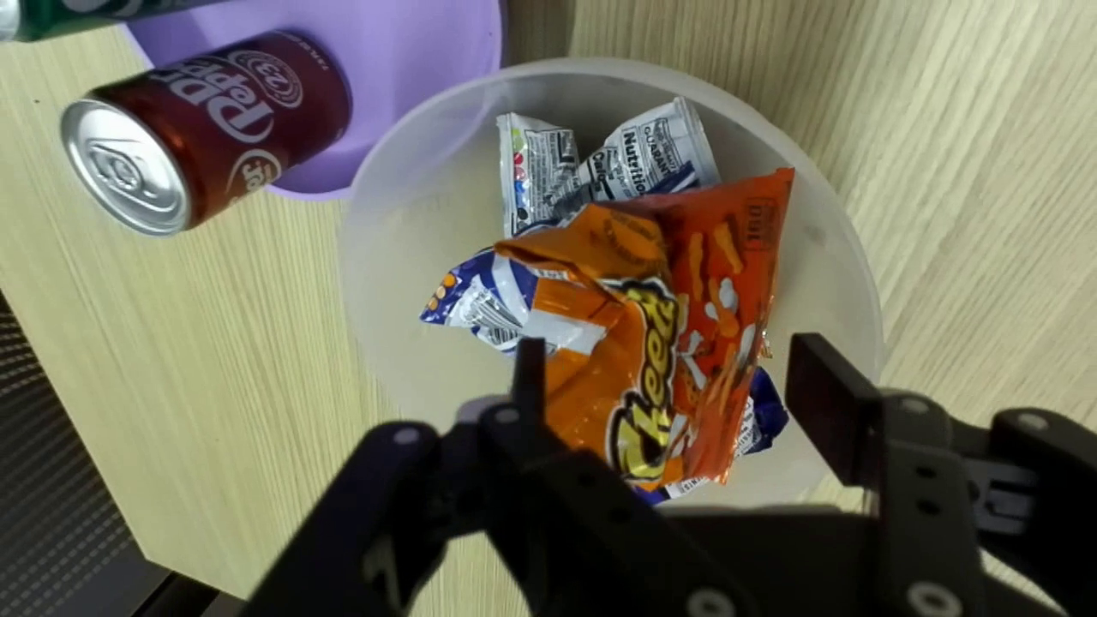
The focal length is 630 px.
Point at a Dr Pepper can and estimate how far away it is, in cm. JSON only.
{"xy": [184, 135], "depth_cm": 22.3}
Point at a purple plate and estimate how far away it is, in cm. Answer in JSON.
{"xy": [409, 45], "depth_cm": 28.0}
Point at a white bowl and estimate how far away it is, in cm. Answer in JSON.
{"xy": [424, 217], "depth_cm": 27.6}
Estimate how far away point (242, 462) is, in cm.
54.5
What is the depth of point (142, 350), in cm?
49.7
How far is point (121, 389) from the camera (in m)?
0.543
